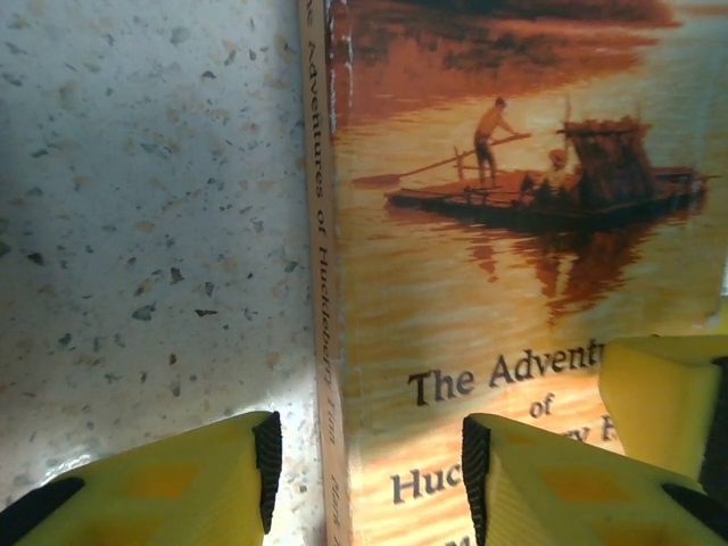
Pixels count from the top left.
Question: Let me know the depth of the table at (137, 228).
A: 9cm
B: 6cm
Answer: A

Question: What's the spatial distance between the table at (137, 228) and the surface at (48, 477)?
A: 26cm
B: 12cm
C: 5cm
Answer: C

Question: Guess how far the surface at (283, 107) is from the lens.
A: 19cm
B: 9cm
Answer: B

Question: What's the depth of the surface at (48, 477) in this frame?
A: 2cm
B: 9cm
C: 4cm
Answer: B

Question: How far from the camera would you say the surface at (696, 488) is?
A: 6cm
B: 11cm
Answer: A

Question: What's the depth of the surface at (462, 157) in this frame?
A: 9cm
B: 5cm
Answer: A

